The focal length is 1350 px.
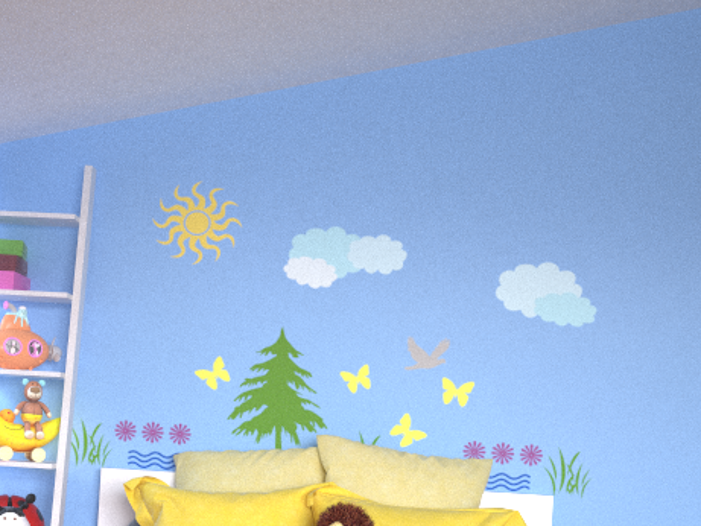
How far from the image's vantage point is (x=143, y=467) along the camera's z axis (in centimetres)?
464

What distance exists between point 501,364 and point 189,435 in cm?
111

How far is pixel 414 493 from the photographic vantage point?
4261mm

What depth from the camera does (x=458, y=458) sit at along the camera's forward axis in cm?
447

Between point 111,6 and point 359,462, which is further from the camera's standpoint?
point 359,462

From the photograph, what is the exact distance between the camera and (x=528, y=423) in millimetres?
4643

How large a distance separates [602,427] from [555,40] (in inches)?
52.7

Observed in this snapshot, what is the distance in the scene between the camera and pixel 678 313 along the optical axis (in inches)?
184

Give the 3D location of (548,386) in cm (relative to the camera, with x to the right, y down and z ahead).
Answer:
(68, 43, 466)

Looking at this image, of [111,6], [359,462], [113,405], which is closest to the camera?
[111,6]

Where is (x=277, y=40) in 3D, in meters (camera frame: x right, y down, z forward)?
(-0.23, -0.68, 4.25)

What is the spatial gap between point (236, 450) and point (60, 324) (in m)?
0.80

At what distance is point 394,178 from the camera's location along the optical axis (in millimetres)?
4759

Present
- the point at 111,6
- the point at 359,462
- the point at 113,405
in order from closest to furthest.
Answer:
the point at 111,6
the point at 359,462
the point at 113,405

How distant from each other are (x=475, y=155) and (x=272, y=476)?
1.33 metres

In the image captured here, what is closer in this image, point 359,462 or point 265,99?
point 359,462

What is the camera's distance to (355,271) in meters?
4.72

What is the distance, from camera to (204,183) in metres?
4.77

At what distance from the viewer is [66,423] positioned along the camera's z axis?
14.6 ft

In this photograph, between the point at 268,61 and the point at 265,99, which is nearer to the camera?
the point at 268,61

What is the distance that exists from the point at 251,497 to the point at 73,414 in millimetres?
947

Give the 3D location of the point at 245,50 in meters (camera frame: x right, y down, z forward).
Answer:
(-0.33, -0.65, 4.29)

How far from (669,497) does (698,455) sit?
174 mm
